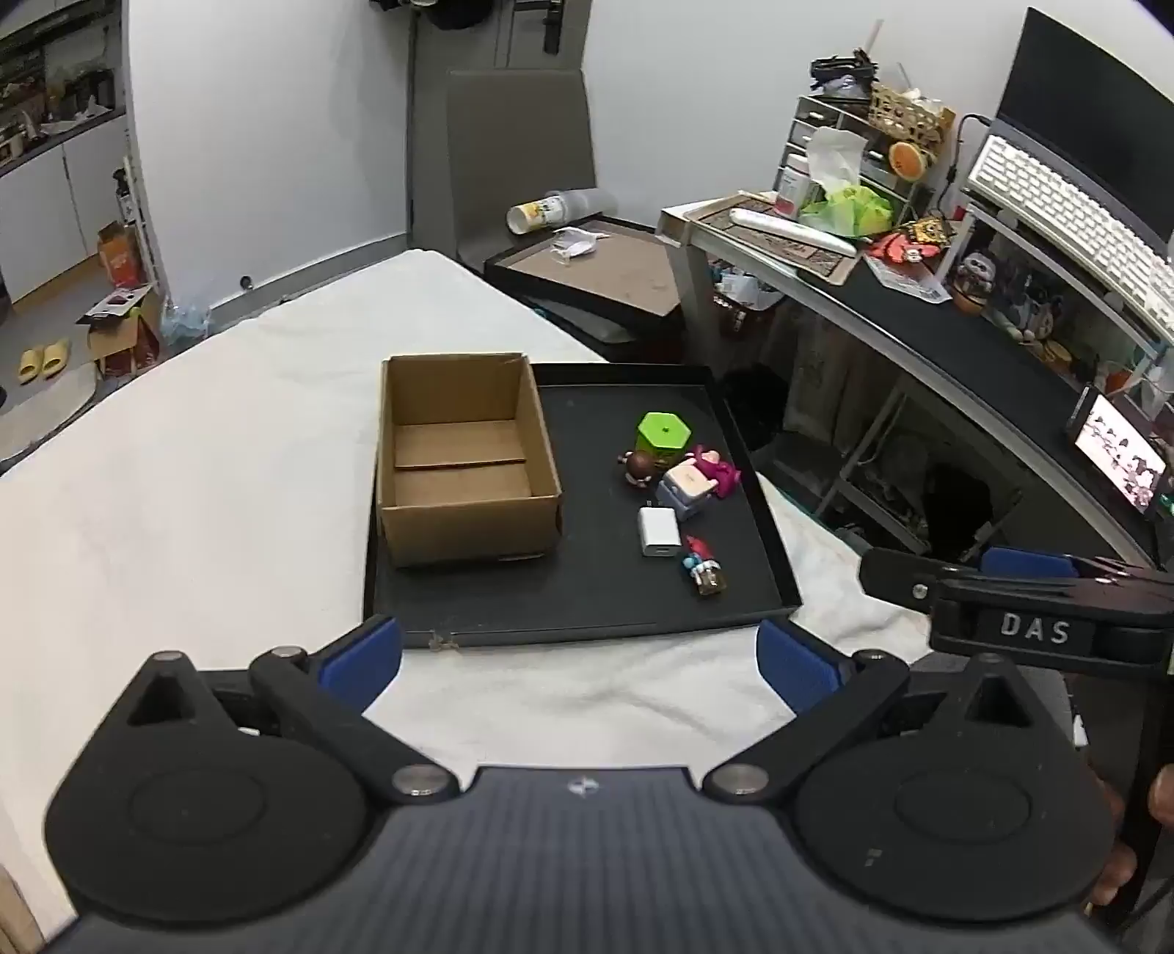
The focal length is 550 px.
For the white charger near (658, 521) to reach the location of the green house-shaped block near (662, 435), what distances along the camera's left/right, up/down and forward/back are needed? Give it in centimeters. right by 0.9 cm / up by 8.8 cm / forward by 3.5 cm
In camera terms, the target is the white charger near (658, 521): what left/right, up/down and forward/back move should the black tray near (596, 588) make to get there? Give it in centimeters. right by 6.1 cm / up by 6.0 cm / forward by 3.7 cm
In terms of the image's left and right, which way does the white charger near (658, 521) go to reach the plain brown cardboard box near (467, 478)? left
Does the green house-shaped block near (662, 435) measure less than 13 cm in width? yes
